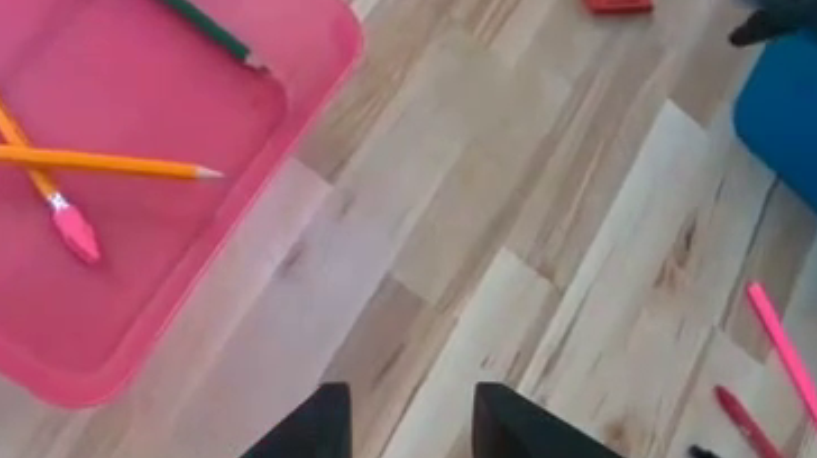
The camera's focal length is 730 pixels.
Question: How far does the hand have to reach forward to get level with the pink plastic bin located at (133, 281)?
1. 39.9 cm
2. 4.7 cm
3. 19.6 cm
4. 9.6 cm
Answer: 3.

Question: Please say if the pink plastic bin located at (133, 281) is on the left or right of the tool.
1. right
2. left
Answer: 2.

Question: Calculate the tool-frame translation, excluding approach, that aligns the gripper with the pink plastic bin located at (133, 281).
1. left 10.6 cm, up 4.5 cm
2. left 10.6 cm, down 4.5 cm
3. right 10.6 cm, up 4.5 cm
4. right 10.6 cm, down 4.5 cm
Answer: 2.

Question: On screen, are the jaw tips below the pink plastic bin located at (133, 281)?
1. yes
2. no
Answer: 1.

